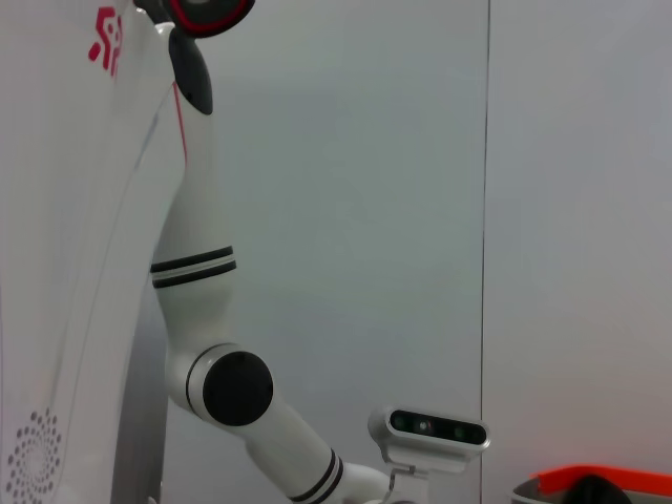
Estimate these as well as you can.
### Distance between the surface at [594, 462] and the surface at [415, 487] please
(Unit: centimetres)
35.6 centimetres.

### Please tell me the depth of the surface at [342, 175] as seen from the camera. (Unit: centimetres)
85.8 centimetres.

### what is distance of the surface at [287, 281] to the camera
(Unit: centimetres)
84.2 centimetres.

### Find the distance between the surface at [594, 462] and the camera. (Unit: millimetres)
795 millimetres.

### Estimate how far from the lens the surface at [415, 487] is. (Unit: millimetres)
547 millimetres.

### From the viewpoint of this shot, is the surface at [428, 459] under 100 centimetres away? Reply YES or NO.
YES.

